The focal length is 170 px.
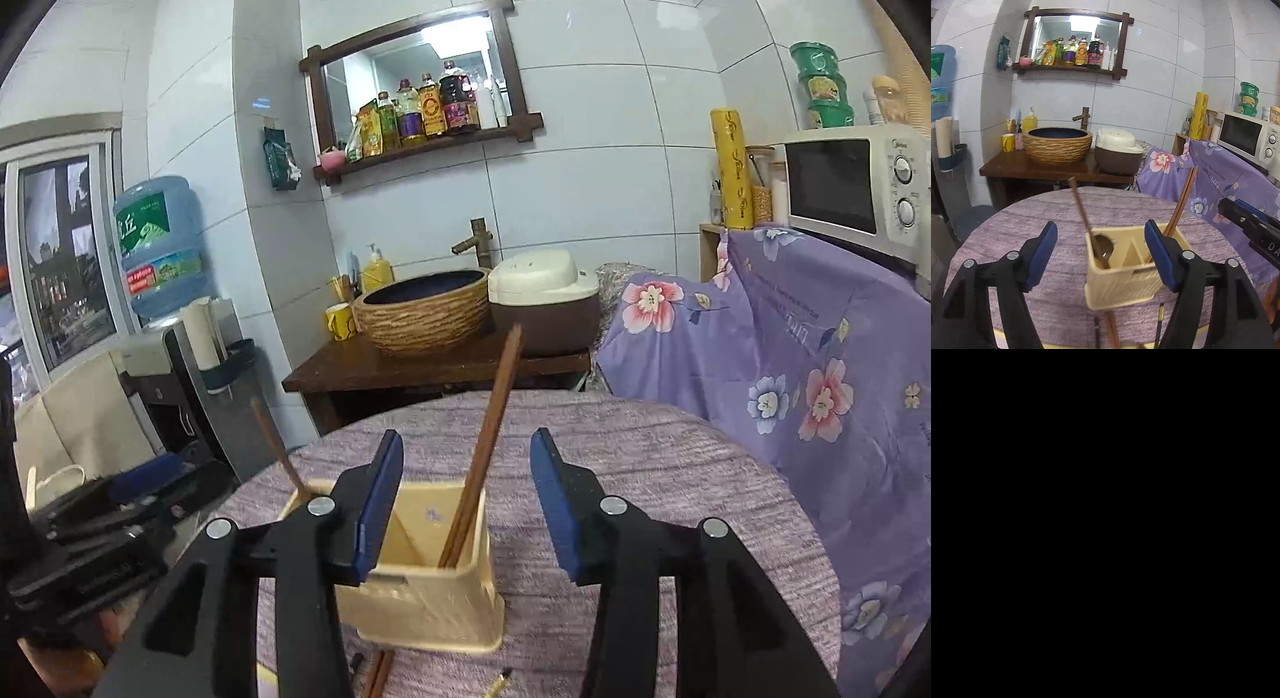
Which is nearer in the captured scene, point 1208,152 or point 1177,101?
point 1208,152

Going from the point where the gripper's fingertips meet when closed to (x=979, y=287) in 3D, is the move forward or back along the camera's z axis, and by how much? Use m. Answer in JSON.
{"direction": "back", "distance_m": 0.080}

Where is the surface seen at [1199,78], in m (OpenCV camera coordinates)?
(0.814, -0.835, 1.070)

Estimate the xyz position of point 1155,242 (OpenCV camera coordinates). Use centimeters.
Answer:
(3.2, 4.3, 9.6)

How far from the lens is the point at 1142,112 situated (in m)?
1.150

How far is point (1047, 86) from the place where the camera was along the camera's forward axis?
0.961 metres

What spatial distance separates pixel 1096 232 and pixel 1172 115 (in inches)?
49.21

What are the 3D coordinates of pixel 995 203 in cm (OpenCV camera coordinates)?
(-67.3, 17.1, 84.2)

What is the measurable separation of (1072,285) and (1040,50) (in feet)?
3.959

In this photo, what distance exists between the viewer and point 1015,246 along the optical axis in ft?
1.055

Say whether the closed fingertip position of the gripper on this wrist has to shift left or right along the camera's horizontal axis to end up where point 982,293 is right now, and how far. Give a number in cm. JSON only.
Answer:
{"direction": "left", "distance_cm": 5.9}

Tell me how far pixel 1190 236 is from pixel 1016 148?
1059 mm

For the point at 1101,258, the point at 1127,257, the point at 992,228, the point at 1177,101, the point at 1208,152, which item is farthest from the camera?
the point at 1177,101

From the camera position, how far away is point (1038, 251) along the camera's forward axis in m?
0.082

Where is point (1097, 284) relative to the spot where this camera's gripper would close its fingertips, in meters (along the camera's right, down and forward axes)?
(-0.005, 0.098, 0.043)

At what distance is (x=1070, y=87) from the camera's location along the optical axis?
39.18 inches

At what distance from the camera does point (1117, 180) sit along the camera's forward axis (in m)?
0.787

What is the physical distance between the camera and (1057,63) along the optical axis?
84.2 cm

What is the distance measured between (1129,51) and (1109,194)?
1.029 m

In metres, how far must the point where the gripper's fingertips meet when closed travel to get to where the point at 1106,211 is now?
0.386

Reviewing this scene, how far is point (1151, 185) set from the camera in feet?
2.619

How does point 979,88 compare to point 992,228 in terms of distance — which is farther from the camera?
point 979,88

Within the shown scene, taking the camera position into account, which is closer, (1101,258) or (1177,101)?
(1101,258)

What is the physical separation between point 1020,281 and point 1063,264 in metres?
0.292

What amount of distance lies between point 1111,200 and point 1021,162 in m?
0.536

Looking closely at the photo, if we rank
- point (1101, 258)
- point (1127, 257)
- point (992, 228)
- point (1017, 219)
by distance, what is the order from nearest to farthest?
point (1101, 258)
point (1127, 257)
point (992, 228)
point (1017, 219)

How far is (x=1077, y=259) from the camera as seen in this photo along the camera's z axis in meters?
0.328
